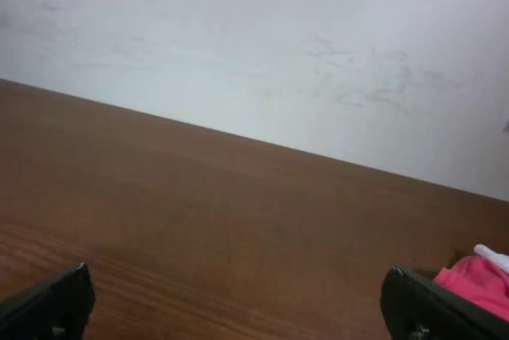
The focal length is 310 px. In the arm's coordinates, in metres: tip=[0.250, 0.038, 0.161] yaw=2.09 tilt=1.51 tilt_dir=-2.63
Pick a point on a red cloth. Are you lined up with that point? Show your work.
Red cloth: pixel (475, 279)
Spot straight below the gripper: below the picture
Offset right in the picture ≈ 0.298 m
Offset up in the picture ≈ 0.185 m
Picture right, in the arm's axes = (cos(yaw), sin(yaw)) = (cos(2.09), sin(2.09)) = (-0.496, 0.868)
Picture up, in the arm's axes = (-sin(yaw), cos(yaw)) = (-0.868, -0.496)
Move = offset right × picture right + offset up × picture up = 0.298 × (-0.496, 0.868) + 0.185 × (-0.868, -0.496) = (-0.308, 0.167) m
New position = tip + move = (0.250, 0.038) + (-0.308, 0.167) = (-0.058, 0.205) m
Length of the move = √((-0.308)² + 0.167²) = 0.350 m
Lined up (within 0.02 m)? 0.350 ≥ 0.02, so no
